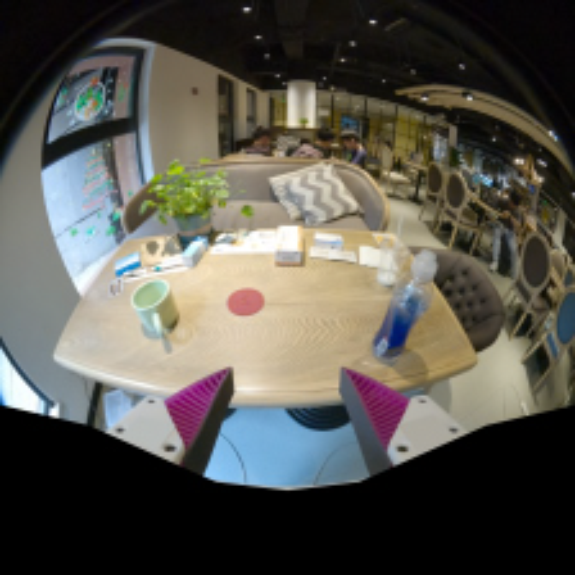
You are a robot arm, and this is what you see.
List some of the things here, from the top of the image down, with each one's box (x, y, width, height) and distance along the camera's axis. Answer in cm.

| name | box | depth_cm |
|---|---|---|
| white cylindrical lamp | [288, 80, 28, 48] | 361.2 |
| potted green plant | [449, 146, 13, 23] | 387.8 |
| gray sofa | [123, 154, 267, 80] | 149.9 |
| potted green plant | [139, 159, 115, 85] | 60.3 |
| zigzag patterned pillow | [270, 162, 53, 59] | 144.7 |
| zigzag patterned pillow | [288, 164, 74, 62] | 134.7 |
| white tissue box | [275, 226, 28, 41] | 61.6 |
| blue liquid bottle | [372, 249, 64, 116] | 30.4 |
| light green mug | [131, 280, 49, 56] | 40.2 |
| red round coaster | [228, 288, 36, 28] | 53.1 |

